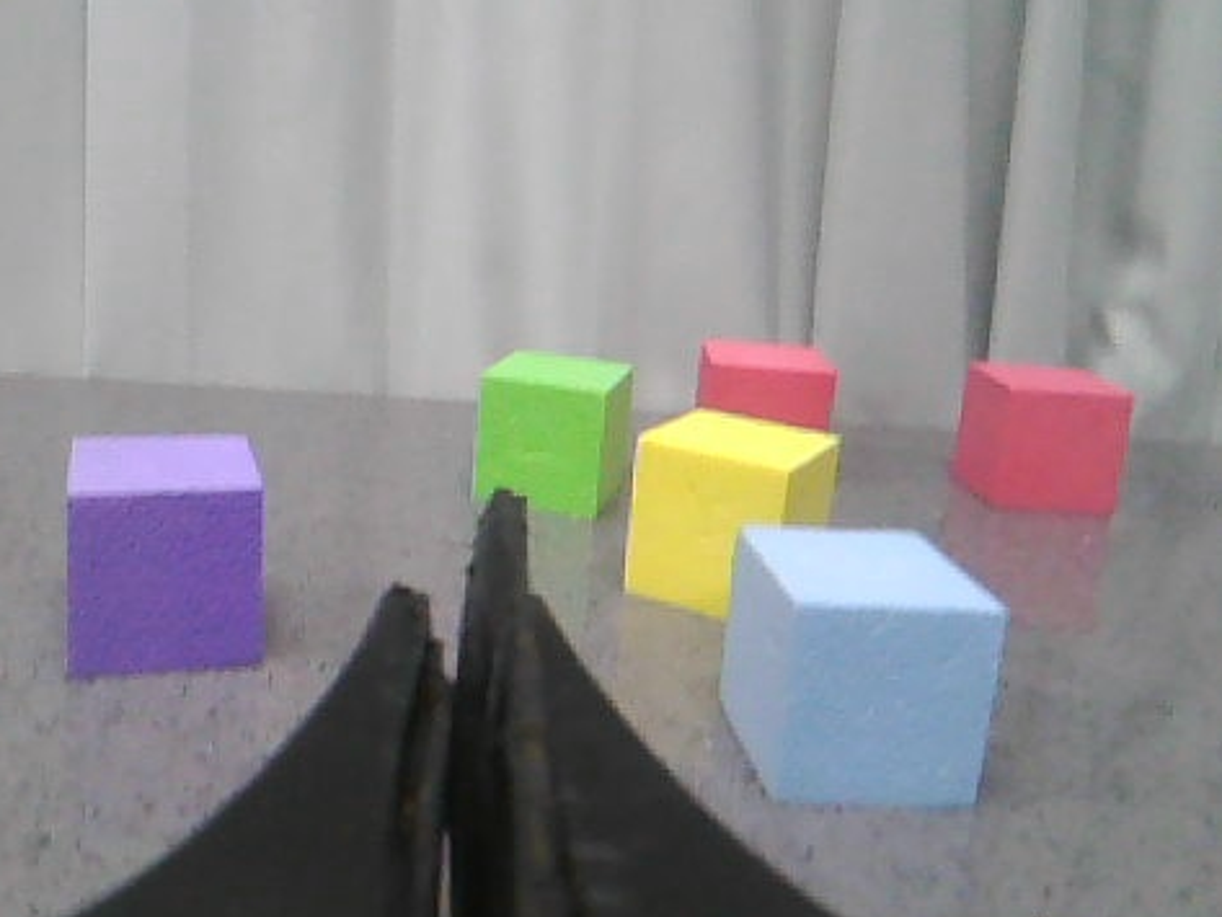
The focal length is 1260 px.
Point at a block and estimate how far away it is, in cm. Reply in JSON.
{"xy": [861, 678], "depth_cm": 34.6}
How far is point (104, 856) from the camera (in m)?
0.310
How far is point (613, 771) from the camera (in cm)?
8.7
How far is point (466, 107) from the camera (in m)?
0.730
